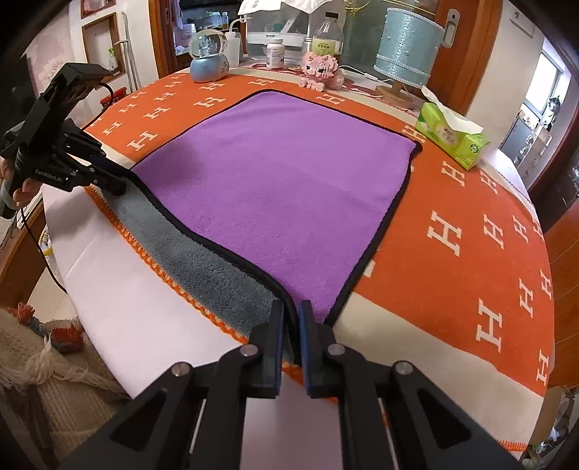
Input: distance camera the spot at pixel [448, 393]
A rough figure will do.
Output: Somewhere near 116 millimeters.
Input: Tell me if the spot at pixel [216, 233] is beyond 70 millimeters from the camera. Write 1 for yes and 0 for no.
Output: 1
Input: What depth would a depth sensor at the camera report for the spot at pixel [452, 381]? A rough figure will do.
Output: I'd estimate 121 millimeters.
